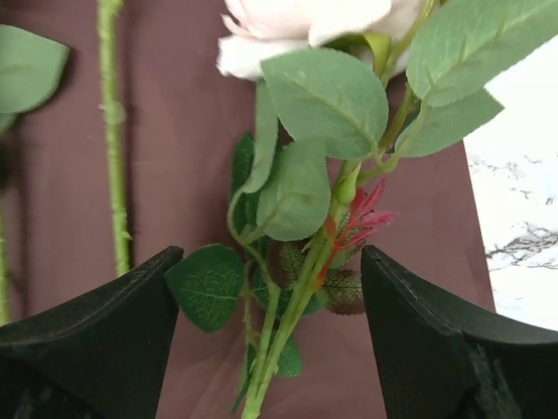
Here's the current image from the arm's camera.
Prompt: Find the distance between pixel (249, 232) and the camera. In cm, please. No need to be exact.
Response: Approximately 15cm

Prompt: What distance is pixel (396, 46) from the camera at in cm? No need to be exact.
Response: Approximately 12cm

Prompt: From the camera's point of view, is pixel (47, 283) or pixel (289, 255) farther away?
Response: Pixel (47, 283)

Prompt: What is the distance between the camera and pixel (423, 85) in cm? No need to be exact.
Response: Approximately 11cm

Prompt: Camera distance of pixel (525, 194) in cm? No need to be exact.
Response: Approximately 18cm

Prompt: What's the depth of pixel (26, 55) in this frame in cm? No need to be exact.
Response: Approximately 15cm

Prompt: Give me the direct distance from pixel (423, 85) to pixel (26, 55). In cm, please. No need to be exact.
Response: Approximately 15cm

